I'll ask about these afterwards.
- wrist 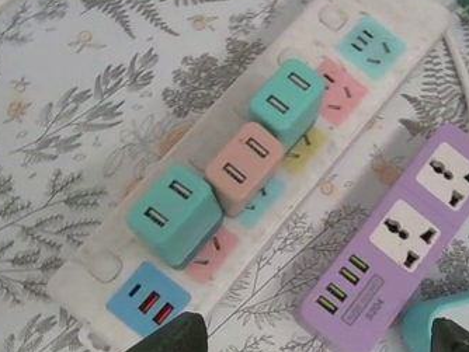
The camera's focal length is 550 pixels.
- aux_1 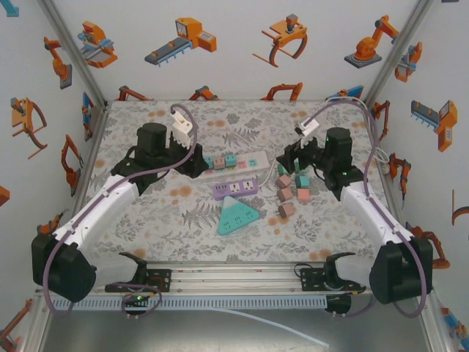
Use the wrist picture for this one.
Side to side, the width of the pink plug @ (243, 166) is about 2.7 centimetres.
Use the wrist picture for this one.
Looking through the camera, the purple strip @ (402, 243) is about 33.2 centimetres away.
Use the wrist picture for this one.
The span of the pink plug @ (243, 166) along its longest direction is 4.2 centimetres.
